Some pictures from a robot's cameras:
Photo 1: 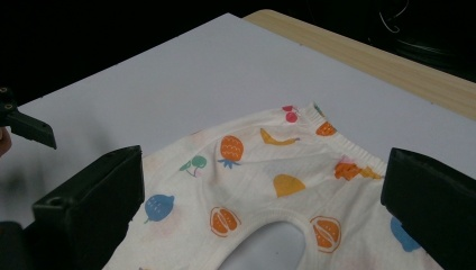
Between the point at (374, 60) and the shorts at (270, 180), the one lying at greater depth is the point at (374, 60).
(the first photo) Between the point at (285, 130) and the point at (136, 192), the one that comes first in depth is the point at (136, 192).
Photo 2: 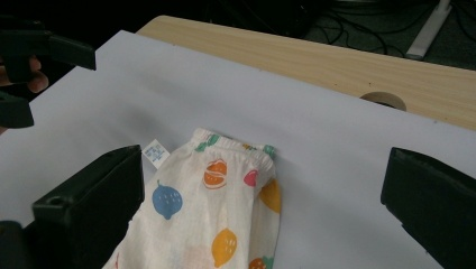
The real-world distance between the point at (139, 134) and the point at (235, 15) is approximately 125.9 centimetres.
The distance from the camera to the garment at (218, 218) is 20.1 centimetres.
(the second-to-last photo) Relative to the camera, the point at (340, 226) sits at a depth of 19.0 centimetres.
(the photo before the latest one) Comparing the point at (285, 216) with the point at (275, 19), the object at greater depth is the point at (275, 19).
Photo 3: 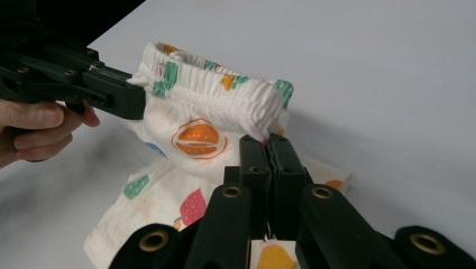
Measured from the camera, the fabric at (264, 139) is 10.8 centimetres away.
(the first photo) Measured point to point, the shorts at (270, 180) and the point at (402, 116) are 16.9 centimetres apart.
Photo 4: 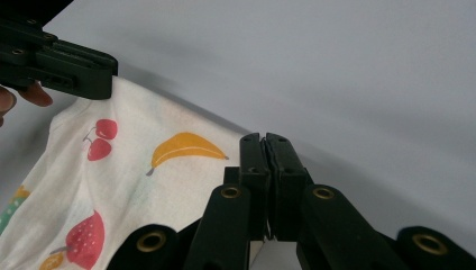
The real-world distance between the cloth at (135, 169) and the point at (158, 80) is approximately 11.3 centimetres.
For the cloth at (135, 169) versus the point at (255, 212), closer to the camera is the point at (255, 212).
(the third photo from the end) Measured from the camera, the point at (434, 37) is 113.0 centimetres away.
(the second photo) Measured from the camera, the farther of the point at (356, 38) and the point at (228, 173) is the point at (356, 38).
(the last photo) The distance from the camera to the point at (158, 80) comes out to 21.6 centimetres.
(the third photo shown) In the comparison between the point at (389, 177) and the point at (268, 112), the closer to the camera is the point at (268, 112).
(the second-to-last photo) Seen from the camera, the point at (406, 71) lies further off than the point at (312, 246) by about 12.4 centimetres.
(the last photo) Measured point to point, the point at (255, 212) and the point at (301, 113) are 9.0 centimetres apart.
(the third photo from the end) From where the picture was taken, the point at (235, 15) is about 138.1 centimetres away.
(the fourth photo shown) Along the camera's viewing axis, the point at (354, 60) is 15.7 centimetres out.
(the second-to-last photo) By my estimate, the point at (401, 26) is 21.9 centimetres from the camera.
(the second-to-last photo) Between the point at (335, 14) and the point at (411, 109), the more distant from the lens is the point at (335, 14).
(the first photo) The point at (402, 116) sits 26.9 centimetres from the camera.
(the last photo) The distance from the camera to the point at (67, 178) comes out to 13.4 centimetres.
